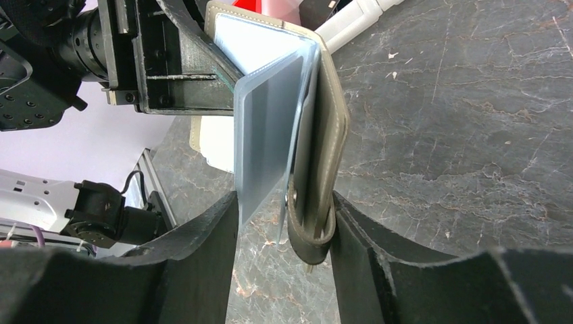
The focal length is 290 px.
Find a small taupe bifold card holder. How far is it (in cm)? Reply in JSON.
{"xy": [291, 111], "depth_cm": 14.0}
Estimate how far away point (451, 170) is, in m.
0.219
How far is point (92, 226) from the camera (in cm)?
43.1
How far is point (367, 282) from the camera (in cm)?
7.7
